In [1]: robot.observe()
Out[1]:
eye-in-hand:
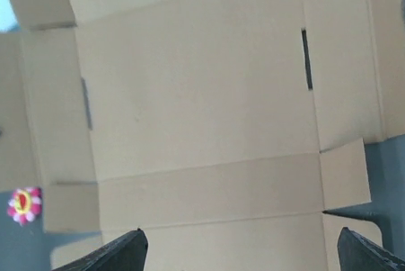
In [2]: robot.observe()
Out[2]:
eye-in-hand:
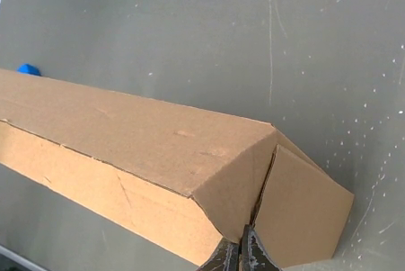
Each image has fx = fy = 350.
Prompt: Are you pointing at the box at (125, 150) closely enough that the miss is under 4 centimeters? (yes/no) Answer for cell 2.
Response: No

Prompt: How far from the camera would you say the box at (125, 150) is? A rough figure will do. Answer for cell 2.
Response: About 16 centimeters.

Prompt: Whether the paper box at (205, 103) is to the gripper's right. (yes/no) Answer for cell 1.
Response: No

